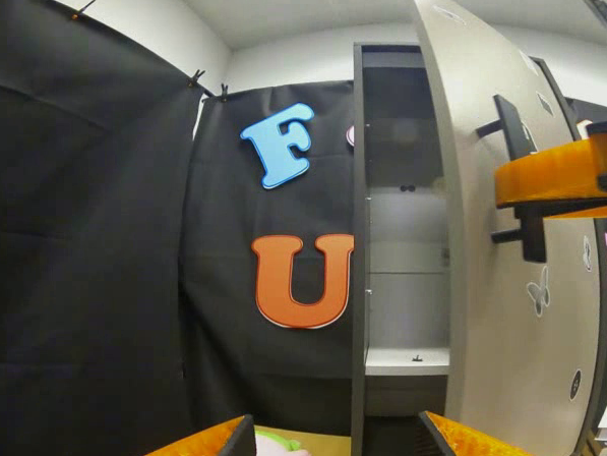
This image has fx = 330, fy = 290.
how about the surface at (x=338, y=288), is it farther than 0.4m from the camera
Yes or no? yes
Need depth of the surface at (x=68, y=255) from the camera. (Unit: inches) 26.7in
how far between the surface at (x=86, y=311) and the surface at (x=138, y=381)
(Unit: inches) 10.6in
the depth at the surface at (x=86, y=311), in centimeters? 69.1cm
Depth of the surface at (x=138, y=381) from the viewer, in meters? 0.749m
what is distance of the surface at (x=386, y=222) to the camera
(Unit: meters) 0.668m
